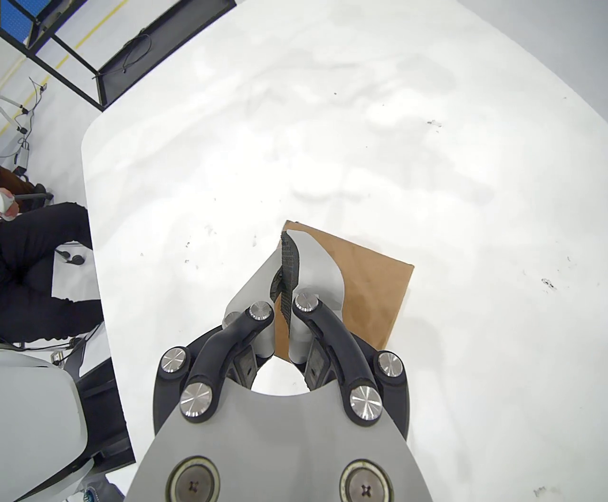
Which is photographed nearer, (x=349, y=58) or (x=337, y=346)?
(x=337, y=346)

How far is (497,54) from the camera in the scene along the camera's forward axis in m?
0.215

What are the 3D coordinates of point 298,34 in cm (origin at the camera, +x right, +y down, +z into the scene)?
(1.5, -30.2, 31.2)

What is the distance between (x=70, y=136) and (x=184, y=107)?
7.468ft

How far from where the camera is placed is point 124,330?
28.8 centimetres

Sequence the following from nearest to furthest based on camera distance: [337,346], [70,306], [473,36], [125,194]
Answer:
[337,346] < [473,36] < [125,194] < [70,306]

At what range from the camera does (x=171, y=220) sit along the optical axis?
30.5cm

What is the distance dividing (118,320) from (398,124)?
1.356ft

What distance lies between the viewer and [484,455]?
153 mm

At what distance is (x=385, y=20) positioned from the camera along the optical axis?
0.270m

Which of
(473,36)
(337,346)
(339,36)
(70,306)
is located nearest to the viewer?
(337,346)

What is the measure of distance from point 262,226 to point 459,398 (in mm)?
238

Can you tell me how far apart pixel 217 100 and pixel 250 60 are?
0.258 ft

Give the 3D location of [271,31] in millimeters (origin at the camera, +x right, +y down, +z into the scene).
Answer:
(-24, -326, 331)

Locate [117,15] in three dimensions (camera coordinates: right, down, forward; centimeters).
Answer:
(-174.0, -236.0, 213.5)

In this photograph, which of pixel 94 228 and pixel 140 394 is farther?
pixel 94 228

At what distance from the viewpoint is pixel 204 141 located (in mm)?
320

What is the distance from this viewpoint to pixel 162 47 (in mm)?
1070

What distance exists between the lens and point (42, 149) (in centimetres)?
194.3

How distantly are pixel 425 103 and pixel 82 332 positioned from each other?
1039mm

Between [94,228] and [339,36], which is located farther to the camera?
[94,228]

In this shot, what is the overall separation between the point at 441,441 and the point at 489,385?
58 millimetres

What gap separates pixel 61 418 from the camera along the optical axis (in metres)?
0.298
